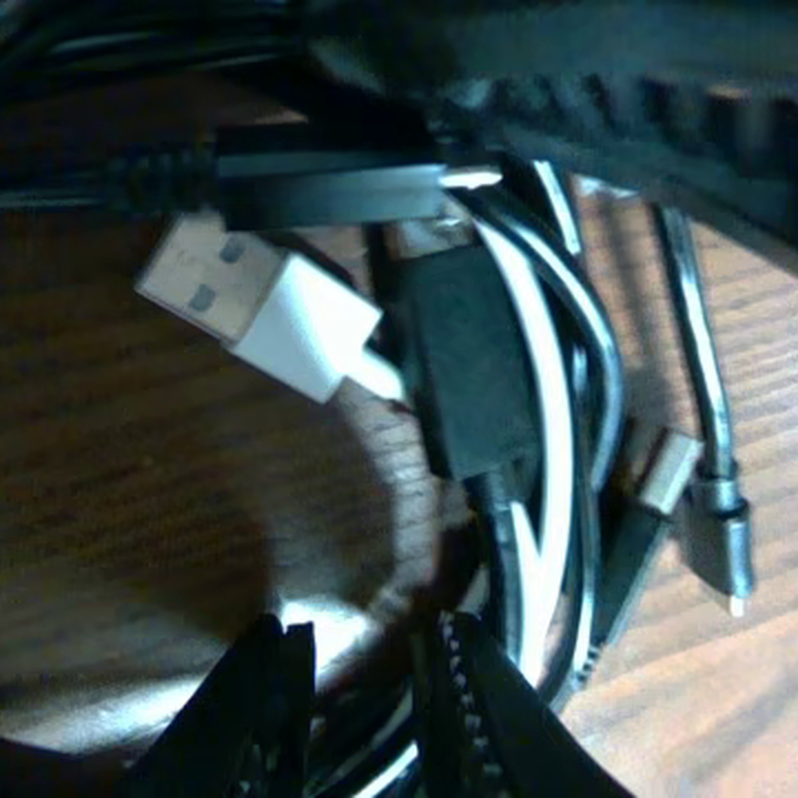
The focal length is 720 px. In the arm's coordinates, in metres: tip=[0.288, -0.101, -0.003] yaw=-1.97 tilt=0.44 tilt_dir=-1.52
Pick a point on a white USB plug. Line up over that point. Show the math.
White USB plug: at (244, 289)
Where the gripper would land: (335, 619)
Error right in the image ≈ -0.013 m
Error up in the image ≈ 0.048 m
Image right, in the arm's axes = (cos(yaw), sin(yaw)) = (cos(-1.97), sin(-1.97)) = (-0.389, -0.921)
Image up, in the arm's axes = (-sin(yaw), cos(yaw)) = (0.921, -0.389)
Move = error right × image right + error up × image up = -0.013 × (-0.389, -0.921) + 0.048 × (0.921, -0.389) = (0.049, -0.007) m
Goal = tip + move = (0.288, -0.101) + (0.049, -0.007) = (0.337, -0.108) m
Distance to move = √(0.049² + (-0.007)²) = 0.049 m
Lined up before moving (within 0.02 m)? 0.049 ≥ 0.02, so no
